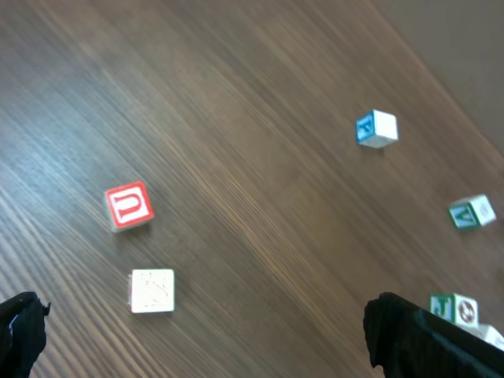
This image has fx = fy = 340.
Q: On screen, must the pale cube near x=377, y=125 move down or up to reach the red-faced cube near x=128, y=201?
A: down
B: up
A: A
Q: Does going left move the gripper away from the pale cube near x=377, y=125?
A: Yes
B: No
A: A
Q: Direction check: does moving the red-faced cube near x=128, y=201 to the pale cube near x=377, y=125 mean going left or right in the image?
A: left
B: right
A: B
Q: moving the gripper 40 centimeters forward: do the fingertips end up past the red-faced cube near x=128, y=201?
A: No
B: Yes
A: B
